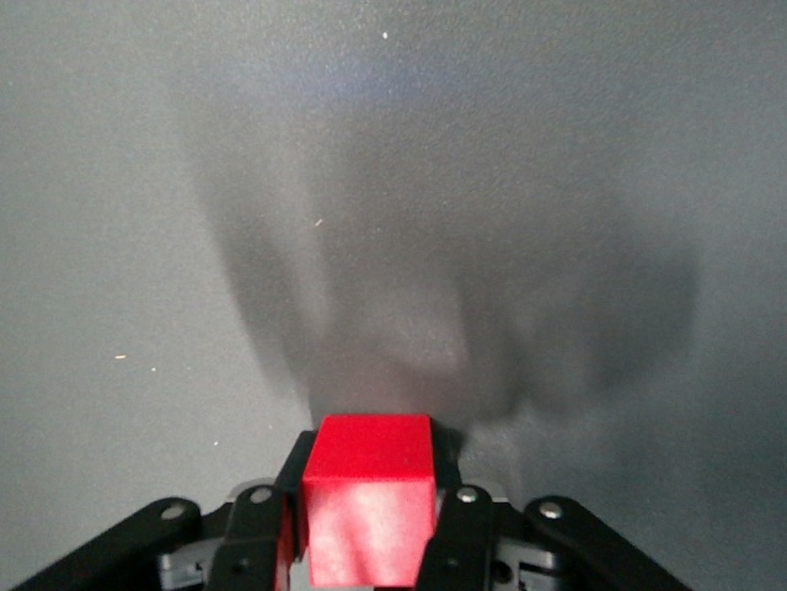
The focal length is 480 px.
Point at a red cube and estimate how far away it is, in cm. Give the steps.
Location: (370, 493)
Endpoints: (304, 501), (434, 501)
Span in the image = 434 - 304 = 130 px
Actual span ~ 3.4 cm
Depth = focal length * actual span / span in the image = 480 * 3.4 / 130 = 12.6 cm
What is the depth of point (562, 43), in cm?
11.8
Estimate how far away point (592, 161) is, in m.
0.12
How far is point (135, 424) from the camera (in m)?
0.17
